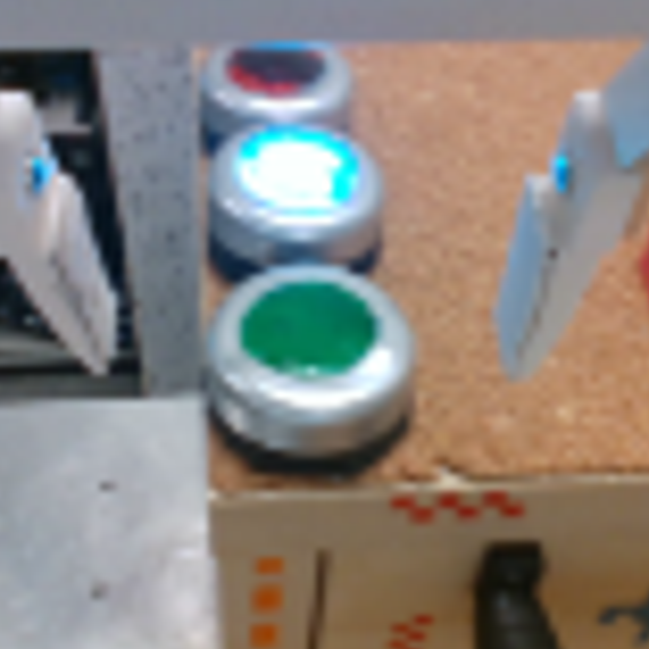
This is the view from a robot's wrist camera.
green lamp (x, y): x=312, y=361
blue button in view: Yes.
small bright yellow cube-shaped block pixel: Not in frame.
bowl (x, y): No bowl in this image.
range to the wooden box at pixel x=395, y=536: 31.2 centimeters.
